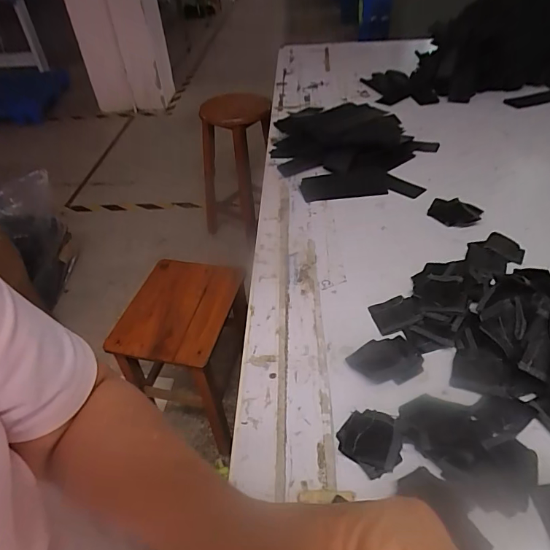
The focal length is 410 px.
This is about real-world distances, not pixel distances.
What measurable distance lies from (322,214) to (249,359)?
327 mm

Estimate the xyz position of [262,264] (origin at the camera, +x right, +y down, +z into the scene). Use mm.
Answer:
(-18, -16, 625)

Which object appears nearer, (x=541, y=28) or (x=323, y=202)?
(x=323, y=202)

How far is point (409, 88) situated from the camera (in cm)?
120.2

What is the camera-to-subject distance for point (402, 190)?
765 mm

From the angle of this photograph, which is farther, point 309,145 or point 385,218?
point 309,145

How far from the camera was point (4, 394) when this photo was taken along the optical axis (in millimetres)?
219

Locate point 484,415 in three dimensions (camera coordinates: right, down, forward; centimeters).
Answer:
(20.5, 13.8, 40.2)

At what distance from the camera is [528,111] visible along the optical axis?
1.056m

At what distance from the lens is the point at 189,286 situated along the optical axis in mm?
1046

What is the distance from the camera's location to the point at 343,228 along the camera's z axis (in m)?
0.670

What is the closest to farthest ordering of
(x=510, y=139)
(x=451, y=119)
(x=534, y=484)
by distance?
(x=534, y=484) → (x=510, y=139) → (x=451, y=119)

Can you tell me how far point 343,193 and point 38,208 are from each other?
5.109 ft

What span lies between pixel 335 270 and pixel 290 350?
16.3 centimetres

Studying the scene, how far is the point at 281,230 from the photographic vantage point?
690mm

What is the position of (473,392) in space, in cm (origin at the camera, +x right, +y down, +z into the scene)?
(20.7, 12.3, 42.7)

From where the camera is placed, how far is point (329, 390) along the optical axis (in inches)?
17.68

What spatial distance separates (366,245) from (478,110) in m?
0.674

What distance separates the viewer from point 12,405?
0.223m

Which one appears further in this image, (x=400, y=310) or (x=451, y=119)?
(x=451, y=119)

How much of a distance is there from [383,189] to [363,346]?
1.284 ft

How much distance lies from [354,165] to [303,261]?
30.5 centimetres

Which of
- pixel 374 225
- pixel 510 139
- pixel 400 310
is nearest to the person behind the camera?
pixel 400 310
